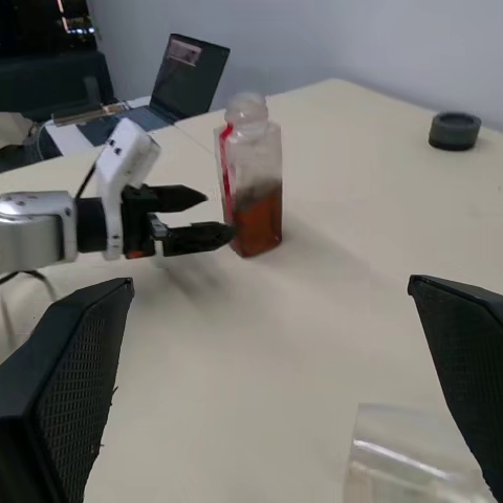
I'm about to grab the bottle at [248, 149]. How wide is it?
2 inches
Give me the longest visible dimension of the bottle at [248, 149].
6 inches
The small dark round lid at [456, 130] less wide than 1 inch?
No
